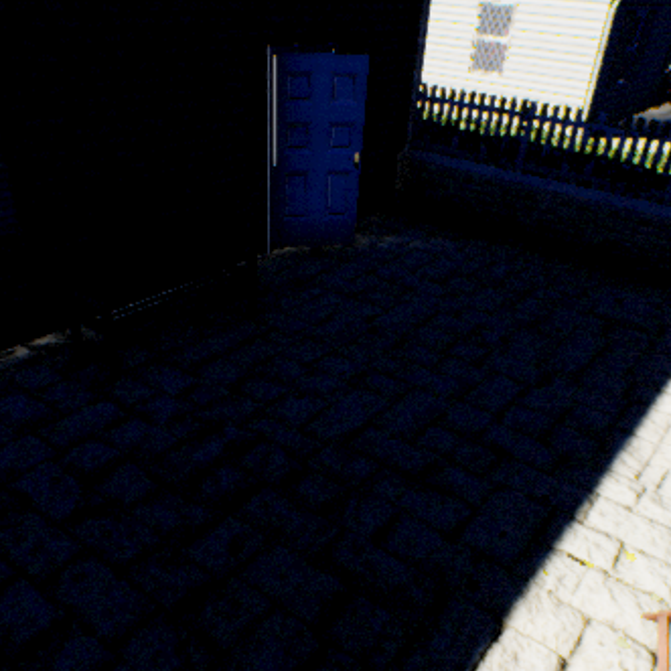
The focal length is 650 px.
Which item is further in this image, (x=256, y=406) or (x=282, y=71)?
(x=282, y=71)

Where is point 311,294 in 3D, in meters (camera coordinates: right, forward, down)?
(-0.28, 7.56, -0.40)

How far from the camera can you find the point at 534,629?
354 centimetres

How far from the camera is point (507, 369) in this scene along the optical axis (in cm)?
629

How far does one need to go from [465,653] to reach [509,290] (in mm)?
5366

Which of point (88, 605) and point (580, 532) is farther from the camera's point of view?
point (580, 532)

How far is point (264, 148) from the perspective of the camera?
316 inches

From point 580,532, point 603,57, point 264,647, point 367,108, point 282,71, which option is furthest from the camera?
point 603,57

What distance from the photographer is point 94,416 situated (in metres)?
5.17

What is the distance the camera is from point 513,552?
13.4 feet

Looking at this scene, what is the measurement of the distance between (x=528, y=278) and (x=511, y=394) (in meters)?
2.93

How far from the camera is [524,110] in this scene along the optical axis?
40.9 feet

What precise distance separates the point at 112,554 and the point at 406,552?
1.86 metres

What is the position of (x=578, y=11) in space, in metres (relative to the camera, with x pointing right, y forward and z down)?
(5.41, 15.89, -7.00)

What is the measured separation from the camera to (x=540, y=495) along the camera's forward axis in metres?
4.63

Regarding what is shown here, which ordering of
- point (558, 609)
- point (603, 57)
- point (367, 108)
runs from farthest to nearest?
1. point (603, 57)
2. point (367, 108)
3. point (558, 609)

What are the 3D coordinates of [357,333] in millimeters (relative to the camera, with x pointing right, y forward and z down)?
(230, 6773, 27)

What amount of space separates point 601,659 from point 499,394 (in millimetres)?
2789

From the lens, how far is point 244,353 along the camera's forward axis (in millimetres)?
6239

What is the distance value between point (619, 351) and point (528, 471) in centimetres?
254

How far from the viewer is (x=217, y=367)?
5972 mm

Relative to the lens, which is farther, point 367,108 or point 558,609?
point 367,108

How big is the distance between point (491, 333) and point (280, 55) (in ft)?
12.7
